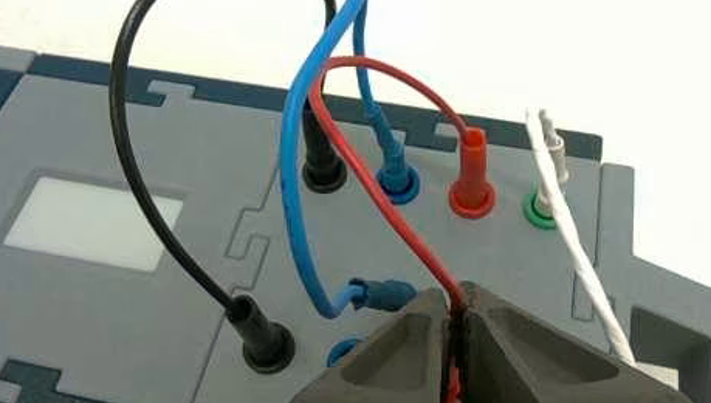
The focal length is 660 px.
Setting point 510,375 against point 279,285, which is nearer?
point 510,375

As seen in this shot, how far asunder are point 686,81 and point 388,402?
0.968ft

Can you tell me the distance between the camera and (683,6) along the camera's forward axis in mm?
340

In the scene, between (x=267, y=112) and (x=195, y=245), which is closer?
(x=195, y=245)

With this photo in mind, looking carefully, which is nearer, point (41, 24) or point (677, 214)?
point (677, 214)

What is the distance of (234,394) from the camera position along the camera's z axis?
17.2 centimetres

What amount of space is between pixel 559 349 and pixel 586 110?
238mm

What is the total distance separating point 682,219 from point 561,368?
218 mm

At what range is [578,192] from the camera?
0.631ft

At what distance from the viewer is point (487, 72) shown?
329 millimetres

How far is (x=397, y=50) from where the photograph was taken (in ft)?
1.12

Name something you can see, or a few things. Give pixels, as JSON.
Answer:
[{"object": "red wire", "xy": [394, 214]}]

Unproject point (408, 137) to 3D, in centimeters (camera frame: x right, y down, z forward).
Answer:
(1.7, -2.0, 20.8)

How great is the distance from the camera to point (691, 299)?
0.566 feet

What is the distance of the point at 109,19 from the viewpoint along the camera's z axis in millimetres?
372

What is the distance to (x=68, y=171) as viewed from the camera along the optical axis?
21.3 cm

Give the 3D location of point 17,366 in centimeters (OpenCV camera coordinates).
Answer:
(-8.8, 4.4, 18.2)

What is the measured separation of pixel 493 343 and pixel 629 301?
8.9 cm
